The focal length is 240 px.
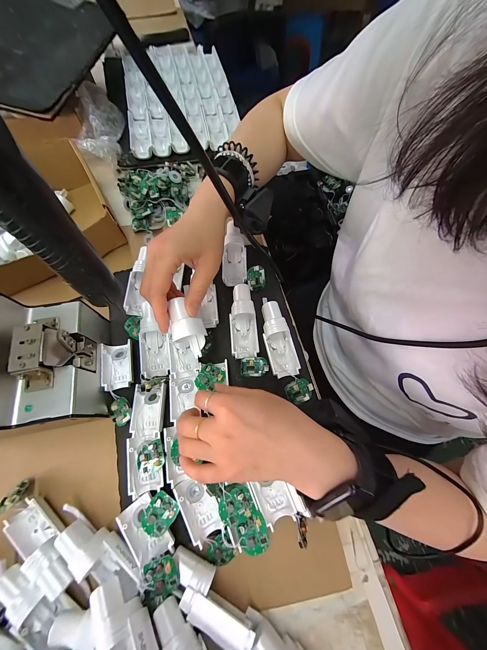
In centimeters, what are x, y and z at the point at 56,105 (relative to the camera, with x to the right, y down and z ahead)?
(-27.4, -32.1, 35.0)

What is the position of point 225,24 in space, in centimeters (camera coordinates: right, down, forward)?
(-6.1, -102.2, 81.3)

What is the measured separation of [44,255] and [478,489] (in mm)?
413

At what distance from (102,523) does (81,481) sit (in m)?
0.053

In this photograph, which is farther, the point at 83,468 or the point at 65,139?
the point at 65,139

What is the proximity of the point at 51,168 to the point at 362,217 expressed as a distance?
1.585 ft

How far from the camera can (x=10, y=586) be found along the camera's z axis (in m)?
0.214

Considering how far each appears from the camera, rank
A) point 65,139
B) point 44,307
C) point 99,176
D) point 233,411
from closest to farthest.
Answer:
point 233,411 < point 44,307 < point 65,139 < point 99,176

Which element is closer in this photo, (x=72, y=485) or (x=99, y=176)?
(x=72, y=485)

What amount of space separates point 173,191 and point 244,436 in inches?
15.28

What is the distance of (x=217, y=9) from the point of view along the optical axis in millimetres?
852

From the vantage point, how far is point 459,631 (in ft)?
2.557

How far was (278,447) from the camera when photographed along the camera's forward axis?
0.183m

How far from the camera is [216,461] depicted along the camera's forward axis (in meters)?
0.198

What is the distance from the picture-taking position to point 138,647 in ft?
0.615

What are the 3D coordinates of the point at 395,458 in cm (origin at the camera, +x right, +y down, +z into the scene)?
(16.1, 14.2, 25.3)

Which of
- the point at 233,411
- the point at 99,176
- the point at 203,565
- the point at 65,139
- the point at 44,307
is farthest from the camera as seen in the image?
the point at 99,176

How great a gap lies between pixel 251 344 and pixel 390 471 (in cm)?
18.4

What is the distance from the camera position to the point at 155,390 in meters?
0.294

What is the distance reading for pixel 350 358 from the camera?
1.203ft

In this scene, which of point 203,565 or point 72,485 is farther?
point 72,485

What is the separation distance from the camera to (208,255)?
0.763ft

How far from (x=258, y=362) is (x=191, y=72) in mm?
638
